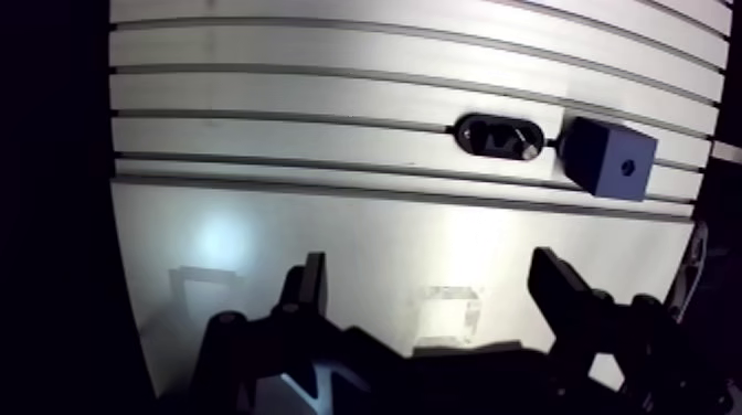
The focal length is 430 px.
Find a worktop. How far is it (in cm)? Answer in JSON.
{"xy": [331, 67], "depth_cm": 41.4}
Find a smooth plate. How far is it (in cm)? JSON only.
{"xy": [366, 242], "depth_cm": 47.9}
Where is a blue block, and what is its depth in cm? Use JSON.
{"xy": [603, 156], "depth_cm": 38.5}
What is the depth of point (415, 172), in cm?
46.5
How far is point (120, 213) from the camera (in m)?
0.456
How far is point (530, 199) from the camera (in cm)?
47.8
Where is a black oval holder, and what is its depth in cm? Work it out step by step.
Pixel: (500, 138)
Endpoints: (493, 157), (499, 116)
Apparent size = √((499 - 493)² + (157 - 116)²) = 41 px
Physical size ≈ 4.5 cm
Distance = focal length · physical size / apparent size = 430 · 4.5 / 41 = 47.2 cm
